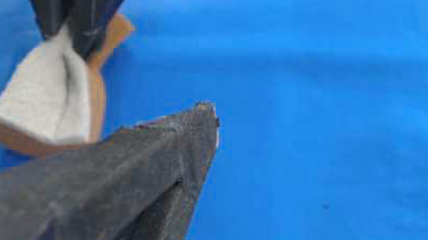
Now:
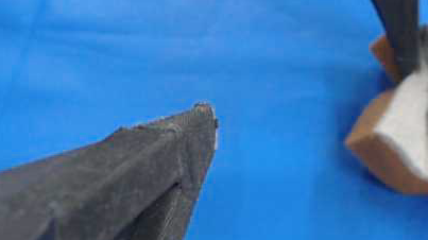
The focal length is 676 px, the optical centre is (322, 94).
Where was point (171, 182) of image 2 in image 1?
on the gripper
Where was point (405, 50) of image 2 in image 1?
moved
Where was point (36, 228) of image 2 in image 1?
on the gripper
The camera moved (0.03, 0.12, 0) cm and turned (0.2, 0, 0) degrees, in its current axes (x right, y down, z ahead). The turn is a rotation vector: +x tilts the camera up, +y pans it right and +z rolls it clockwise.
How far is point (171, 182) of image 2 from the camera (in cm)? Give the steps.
In image 1: it moves with the camera, so can't triangulate
Depth ≈ 13.6 cm
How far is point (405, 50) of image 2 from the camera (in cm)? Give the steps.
In image 1: it moved, so can't triangulate
Depth ≈ 34.8 cm
